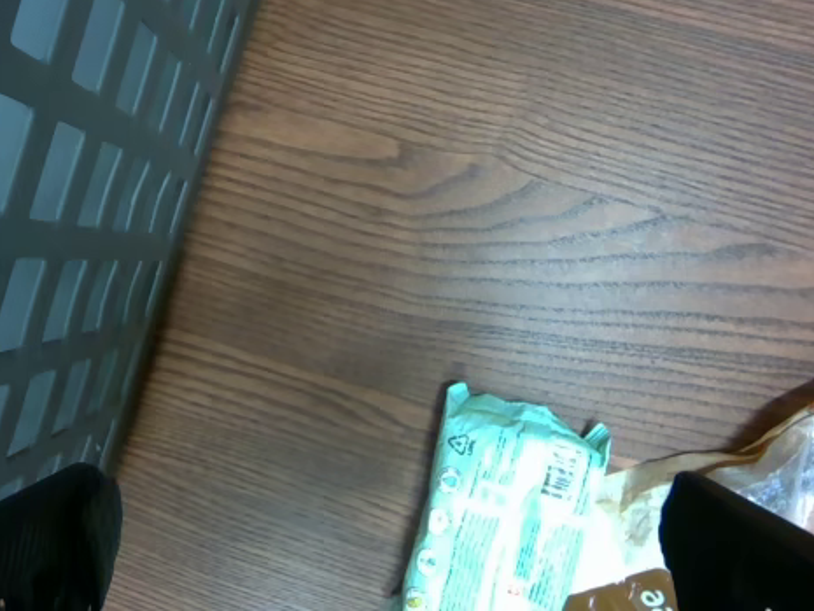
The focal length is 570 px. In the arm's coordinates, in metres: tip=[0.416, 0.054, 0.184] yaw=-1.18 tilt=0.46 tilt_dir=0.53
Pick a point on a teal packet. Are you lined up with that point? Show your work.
Teal packet: at (517, 471)
Spot straight below the gripper: (404, 366)
Gap right in the image ≈ 0.053 m
Gap up in the image ≈ -0.045 m
Image right, in the arm's axes = (cos(yaw), sin(yaw)) = (cos(-1.18), sin(-1.18)) = (0.381, -0.925)
Image up, in the arm's axes = (-sin(yaw), cos(yaw)) = (0.925, 0.381)
Move = gap right · image right + gap up · image up = 0.053 · (0.381, -0.925) + (-0.045) · (0.925, 0.381) = (-0.021, -0.066) m
Target = tip + move = (0.416, 0.054) + (-0.021, -0.066) = (0.395, -0.012) m
Distance to move = √((-0.021)² + (-0.066)²) = 0.069 m
Lined up (within 0.02 m)? 0.069 ≥ 0.02, so no
